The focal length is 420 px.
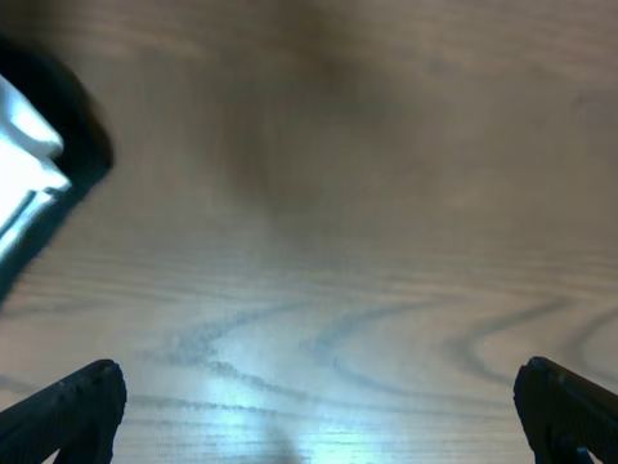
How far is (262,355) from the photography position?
31.0cm

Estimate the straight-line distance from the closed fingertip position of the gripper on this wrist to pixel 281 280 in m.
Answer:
0.219

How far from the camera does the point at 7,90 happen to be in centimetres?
23.8

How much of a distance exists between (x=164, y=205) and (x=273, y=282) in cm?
9.8

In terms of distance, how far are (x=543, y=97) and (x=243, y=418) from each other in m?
0.344

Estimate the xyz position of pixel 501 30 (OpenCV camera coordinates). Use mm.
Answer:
(155, -162, 329)

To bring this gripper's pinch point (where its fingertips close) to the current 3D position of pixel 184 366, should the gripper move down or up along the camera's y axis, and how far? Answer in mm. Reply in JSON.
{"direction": "down", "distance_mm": 64}

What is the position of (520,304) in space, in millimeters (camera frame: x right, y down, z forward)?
(169, 58, 326)

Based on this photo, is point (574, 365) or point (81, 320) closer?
point (81, 320)

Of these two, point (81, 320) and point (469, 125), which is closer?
point (81, 320)

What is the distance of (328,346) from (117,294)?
158 mm

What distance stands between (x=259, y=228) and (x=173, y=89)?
0.120m

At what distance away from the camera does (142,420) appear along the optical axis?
0.303 m

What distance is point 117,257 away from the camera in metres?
0.305

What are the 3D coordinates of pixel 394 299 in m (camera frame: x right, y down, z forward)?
(0.066, 0.052, 0.318)

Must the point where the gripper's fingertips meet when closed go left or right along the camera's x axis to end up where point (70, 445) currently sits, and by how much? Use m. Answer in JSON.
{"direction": "left", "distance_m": 0.047}

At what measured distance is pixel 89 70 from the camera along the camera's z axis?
12.05 inches

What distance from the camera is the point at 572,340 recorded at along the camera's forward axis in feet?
1.076

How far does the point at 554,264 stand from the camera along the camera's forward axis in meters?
0.328

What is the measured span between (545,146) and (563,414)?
30.9cm

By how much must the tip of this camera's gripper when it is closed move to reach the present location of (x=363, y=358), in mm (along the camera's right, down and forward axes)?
(39, 62, 221)

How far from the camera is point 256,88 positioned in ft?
1.031

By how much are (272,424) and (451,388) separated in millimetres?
140

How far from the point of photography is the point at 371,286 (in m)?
0.317
